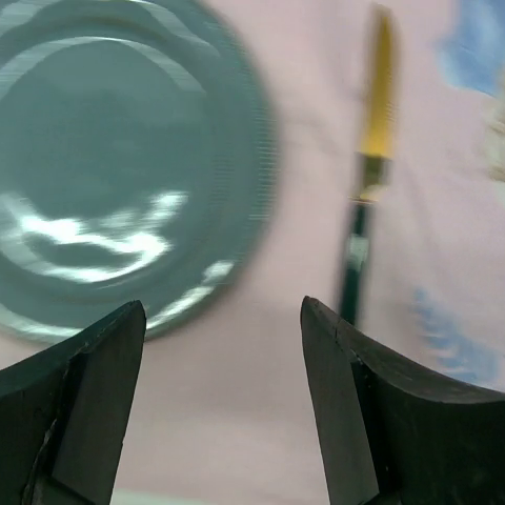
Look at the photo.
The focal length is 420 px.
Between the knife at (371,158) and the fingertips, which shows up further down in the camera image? The fingertips are further down in the camera image.
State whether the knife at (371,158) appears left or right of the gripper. Compared with the jaws, the knife at (371,158) is off to the right.
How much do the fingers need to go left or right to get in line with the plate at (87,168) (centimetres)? The side-to-side move that centers the gripper on the plate at (87,168) is 7.9 cm to the left.
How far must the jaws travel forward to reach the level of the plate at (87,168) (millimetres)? The approach depth from the fingertips to the plate at (87,168) is about 108 mm.
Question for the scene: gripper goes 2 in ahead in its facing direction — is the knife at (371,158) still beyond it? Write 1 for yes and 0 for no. 1
